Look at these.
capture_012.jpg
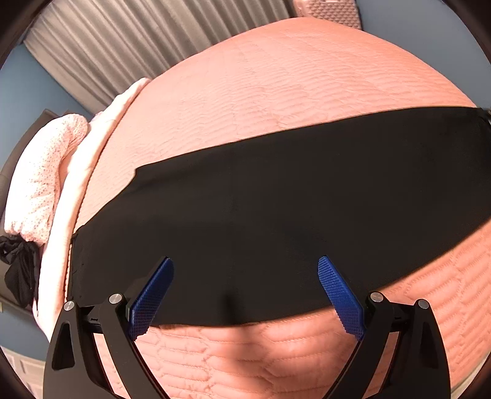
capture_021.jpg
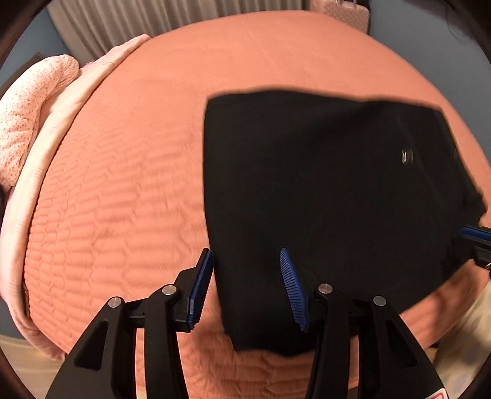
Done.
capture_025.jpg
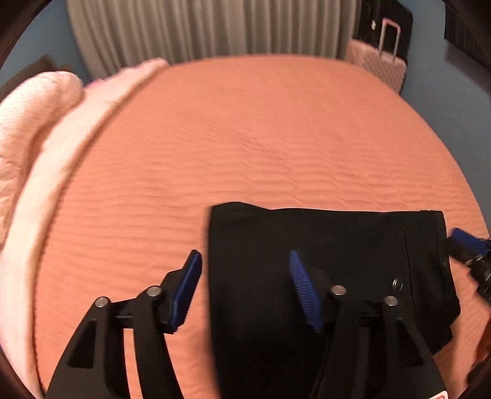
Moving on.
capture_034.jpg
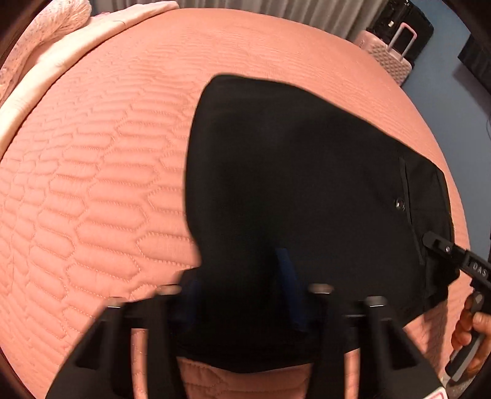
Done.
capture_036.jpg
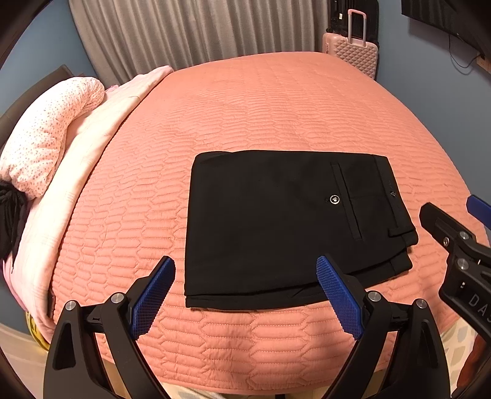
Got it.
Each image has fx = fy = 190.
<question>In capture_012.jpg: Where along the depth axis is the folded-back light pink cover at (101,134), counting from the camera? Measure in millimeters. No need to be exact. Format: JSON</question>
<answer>{"estimate_mm": 552}</answer>
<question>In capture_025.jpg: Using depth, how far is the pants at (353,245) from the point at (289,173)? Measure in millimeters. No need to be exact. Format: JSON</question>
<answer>{"estimate_mm": 162}</answer>
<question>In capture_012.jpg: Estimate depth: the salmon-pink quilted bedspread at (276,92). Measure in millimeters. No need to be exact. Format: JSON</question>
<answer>{"estimate_mm": 295}</answer>
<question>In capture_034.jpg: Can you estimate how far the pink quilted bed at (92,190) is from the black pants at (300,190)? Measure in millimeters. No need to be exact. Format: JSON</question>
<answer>{"estimate_mm": 213}</answer>
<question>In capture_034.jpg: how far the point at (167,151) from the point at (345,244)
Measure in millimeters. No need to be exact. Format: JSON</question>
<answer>{"estimate_mm": 201}</answer>
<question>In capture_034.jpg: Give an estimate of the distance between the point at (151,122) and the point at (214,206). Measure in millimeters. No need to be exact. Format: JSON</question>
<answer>{"estimate_mm": 135}</answer>
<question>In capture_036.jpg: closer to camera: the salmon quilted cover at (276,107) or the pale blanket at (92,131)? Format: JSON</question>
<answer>{"estimate": "salmon quilted cover"}</answer>
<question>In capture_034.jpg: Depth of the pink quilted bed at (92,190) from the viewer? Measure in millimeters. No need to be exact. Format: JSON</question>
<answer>{"estimate_mm": 147}</answer>
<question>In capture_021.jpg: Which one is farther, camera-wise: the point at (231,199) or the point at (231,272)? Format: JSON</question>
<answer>{"estimate": "point at (231,199)"}</answer>
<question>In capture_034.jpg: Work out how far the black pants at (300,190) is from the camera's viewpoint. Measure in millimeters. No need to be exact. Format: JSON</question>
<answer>{"estimate_mm": 171}</answer>
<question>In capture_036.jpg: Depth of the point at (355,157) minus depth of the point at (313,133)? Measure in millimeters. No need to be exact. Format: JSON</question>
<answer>{"estimate_mm": -99}</answer>
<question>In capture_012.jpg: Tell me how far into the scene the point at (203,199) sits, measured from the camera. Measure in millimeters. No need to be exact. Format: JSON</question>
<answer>{"estimate_mm": 209}</answer>
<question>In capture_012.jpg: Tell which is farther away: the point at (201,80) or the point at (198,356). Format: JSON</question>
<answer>{"estimate": "point at (201,80)"}</answer>
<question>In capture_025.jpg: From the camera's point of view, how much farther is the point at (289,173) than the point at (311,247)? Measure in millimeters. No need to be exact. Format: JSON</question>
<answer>{"estimate_mm": 90}</answer>
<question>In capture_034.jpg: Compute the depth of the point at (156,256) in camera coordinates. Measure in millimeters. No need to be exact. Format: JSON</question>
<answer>{"estimate_mm": 144}</answer>
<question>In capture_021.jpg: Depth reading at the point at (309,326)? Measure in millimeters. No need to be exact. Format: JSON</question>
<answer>{"estimate_mm": 62}</answer>
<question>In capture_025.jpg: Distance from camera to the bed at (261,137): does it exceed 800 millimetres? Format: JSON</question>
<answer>{"estimate": false}</answer>
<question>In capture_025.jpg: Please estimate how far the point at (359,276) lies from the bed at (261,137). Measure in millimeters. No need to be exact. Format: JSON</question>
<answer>{"estimate_mm": 316}</answer>
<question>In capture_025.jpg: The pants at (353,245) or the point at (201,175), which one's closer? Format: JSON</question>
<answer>{"estimate": "pants at (353,245)"}</answer>
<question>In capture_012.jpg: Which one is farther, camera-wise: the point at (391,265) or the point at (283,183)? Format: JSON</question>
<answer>{"estimate": "point at (283,183)"}</answer>
